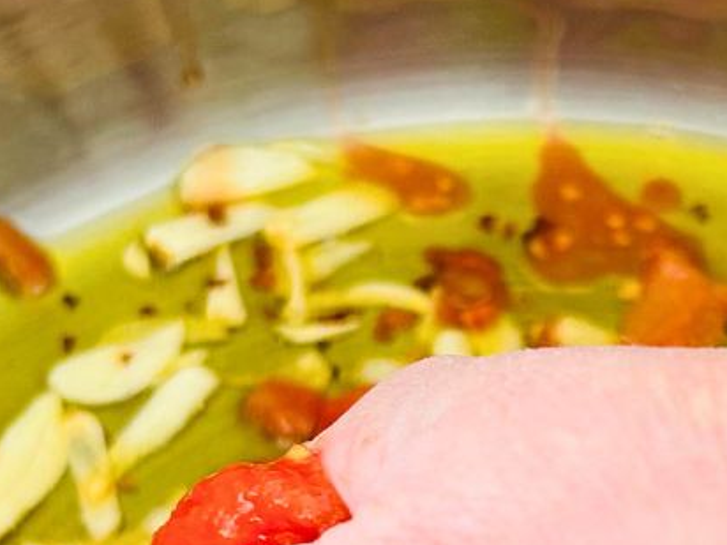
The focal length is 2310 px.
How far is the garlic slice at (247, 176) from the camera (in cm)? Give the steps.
Edges: (175, 188), (318, 164)
Actual span: about 2.1 cm
Span in the image = sqrt((318 - 175)^2 + (188 - 164)^2) = 145 px
Depth = focal length * actual span / span in the image = 2310 * 2.1 / 145 = 33.5 cm
